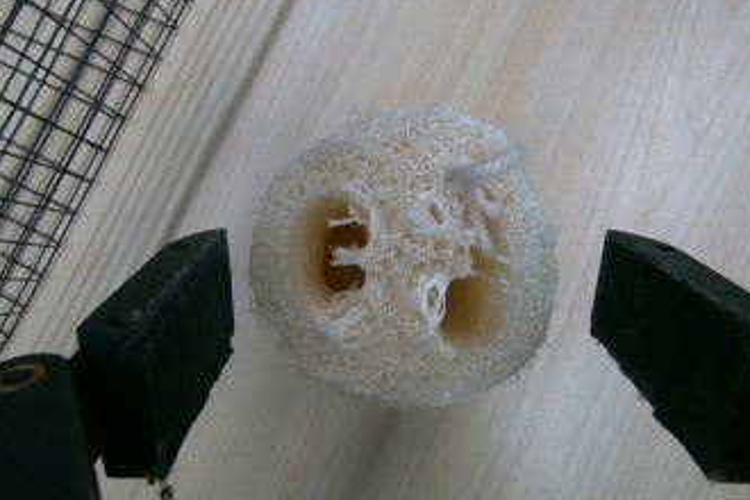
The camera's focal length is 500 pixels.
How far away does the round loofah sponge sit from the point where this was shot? 3.8 in
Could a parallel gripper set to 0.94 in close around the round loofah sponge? no
